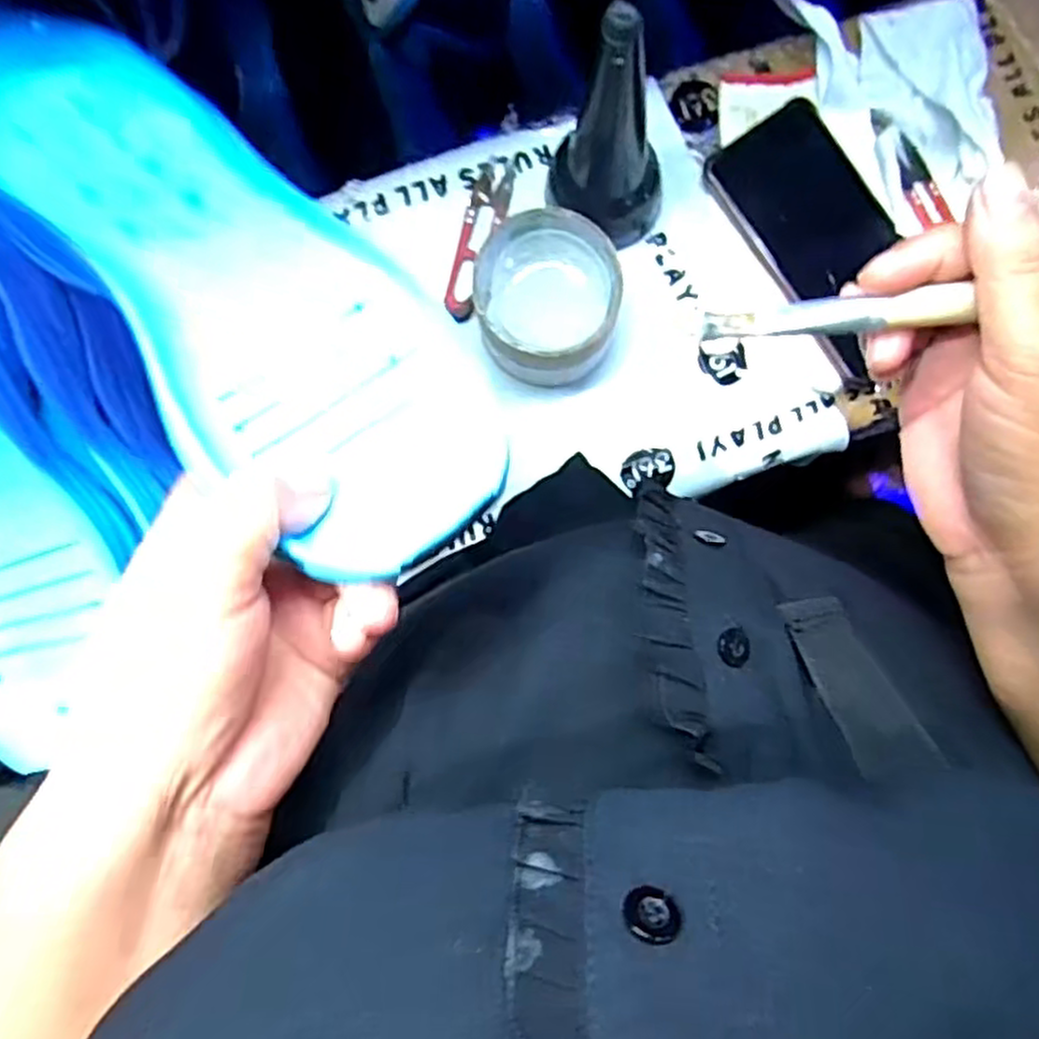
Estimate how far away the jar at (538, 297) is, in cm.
43.0
